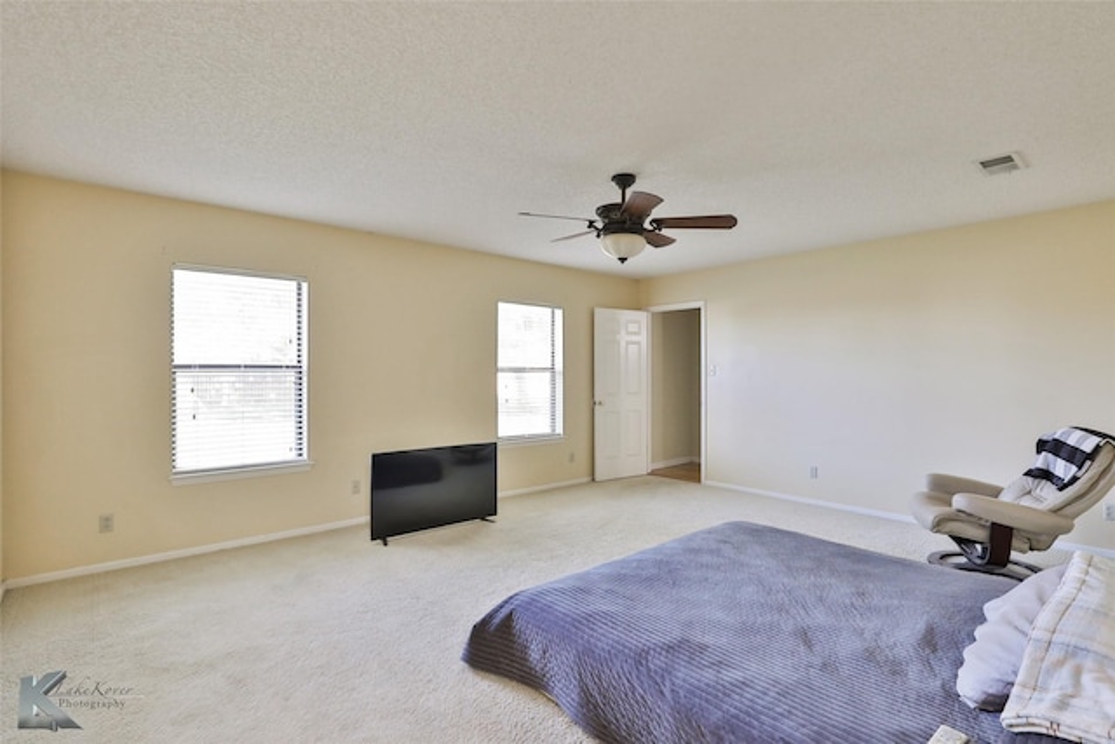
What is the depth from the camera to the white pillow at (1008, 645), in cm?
144.2
